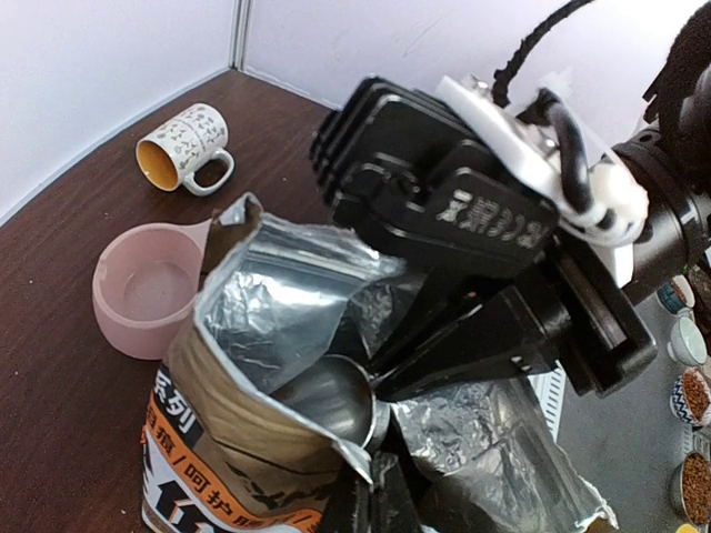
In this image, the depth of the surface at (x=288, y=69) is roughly 29.1 in.
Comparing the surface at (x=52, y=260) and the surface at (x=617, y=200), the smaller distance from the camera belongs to the surface at (x=617, y=200).
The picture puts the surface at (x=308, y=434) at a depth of 3.2 in.
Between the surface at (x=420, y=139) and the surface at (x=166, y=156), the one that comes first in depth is the surface at (x=420, y=139).
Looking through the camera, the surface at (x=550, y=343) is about 4.3 in away.
